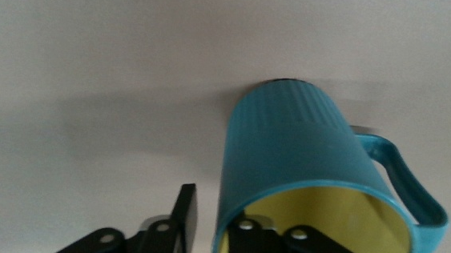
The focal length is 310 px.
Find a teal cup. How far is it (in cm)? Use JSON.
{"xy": [298, 167], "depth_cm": 12.0}
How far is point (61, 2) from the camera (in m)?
0.175
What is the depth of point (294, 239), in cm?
10.7
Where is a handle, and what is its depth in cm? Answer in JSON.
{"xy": [426, 210], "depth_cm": 15.1}
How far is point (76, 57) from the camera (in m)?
0.189
